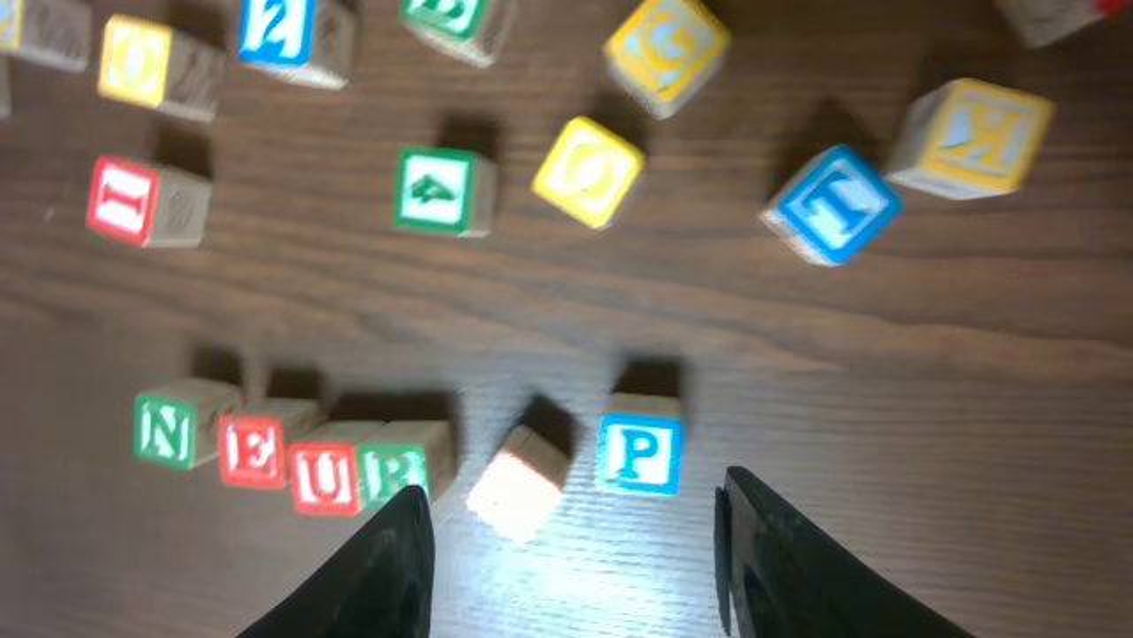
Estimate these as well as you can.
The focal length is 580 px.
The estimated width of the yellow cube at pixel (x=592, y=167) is 0.031 metres.
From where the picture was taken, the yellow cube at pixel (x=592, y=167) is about 0.205 metres away.
